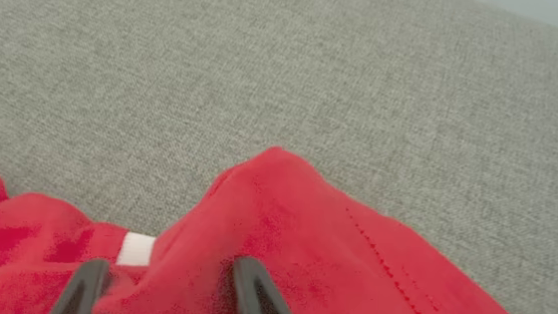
Q: The point at (31, 30) or the point at (481, 246): which one is farther away from the camera?
A: the point at (31, 30)
Q: Estimate how far from the lens the point at (78, 229) is.
A: 11.6 centimeters
Q: The point at (532, 41) is how far from the camera?
A: 19.4 centimeters
Q: At what distance from the camera does the point at (454, 21) appear?
A: 19.7 centimeters
Q: Could you tell me how far apart the point at (31, 30) and the point at (78, 229) really are?
A: 9.3 centimeters
Q: What's the camera depth reading for the point at (453, 22)?
A: 19.7 centimeters
